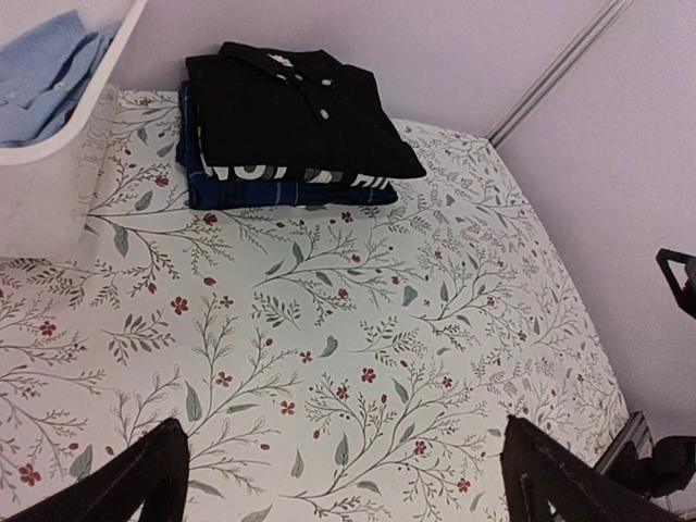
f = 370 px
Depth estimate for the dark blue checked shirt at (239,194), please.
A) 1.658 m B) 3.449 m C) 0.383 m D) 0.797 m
C
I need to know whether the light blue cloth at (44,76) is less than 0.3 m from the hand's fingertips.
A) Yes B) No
B
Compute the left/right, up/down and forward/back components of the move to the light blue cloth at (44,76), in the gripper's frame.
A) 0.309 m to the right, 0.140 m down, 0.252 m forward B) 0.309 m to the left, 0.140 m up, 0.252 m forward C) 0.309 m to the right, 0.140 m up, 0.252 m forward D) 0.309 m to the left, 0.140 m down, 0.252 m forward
B
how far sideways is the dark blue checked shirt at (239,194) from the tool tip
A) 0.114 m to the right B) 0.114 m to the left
B
